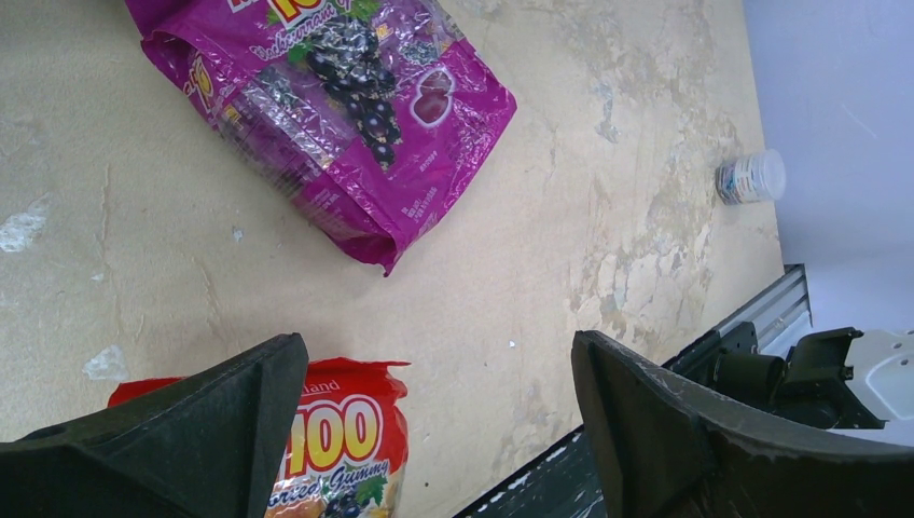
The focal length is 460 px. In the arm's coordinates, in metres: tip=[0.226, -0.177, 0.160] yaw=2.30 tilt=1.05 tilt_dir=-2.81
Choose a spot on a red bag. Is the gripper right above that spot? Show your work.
Red bag: at (344, 461)
Spot straight below the gripper: (302, 325)
Gap right in the picture ≈ -0.001 m
Gap up in the picture ≈ -0.057 m
Picture right, in the arm's axes = (cos(yaw), sin(yaw)) = (cos(2.30), sin(2.30)) = (-0.666, 0.746)
Picture up, in the arm's axes = (-sin(yaw), cos(yaw)) = (-0.746, -0.666)
Move = gap right × picture right + gap up × picture up = -0.001 × (-0.666, 0.746) + (-0.057) × (-0.746, -0.666) = (0.043, 0.037) m
Target = tip + move = (0.226, -0.177) + (0.043, 0.037) = (0.269, -0.140) m
Length of the move = √(0.043² + 0.037²) = 0.057 m
Lined up (within 0.02 m)? 0.057 ≥ 0.02, so no
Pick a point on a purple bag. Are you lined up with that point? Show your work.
Purple bag: at (347, 89)
Spot straight below the gripper: (302, 325)
Gap right in the picture ≈ 0.003 m
Gap up in the picture ≈ 0.125 m
Picture right, in the arm's axes = (cos(yaw), sin(yaw)) = (cos(2.30), sin(2.30)) = (-0.666, 0.746)
Picture up, in the arm's axes = (-sin(yaw), cos(yaw)) = (-0.746, -0.666)
Move = gap right × picture right + gap up × picture up = 0.003 × (-0.666, 0.746) + 0.125 × (-0.746, -0.666) = (-0.095, -0.081) m
Target = tip + move = (0.226, -0.177) + (-0.095, -0.081) = (0.131, -0.258) m
Length of the move = √((-0.095)² + (-0.081)²) = 0.125 m
Lined up (within 0.02 m)? 0.125 ≥ 0.02, so no
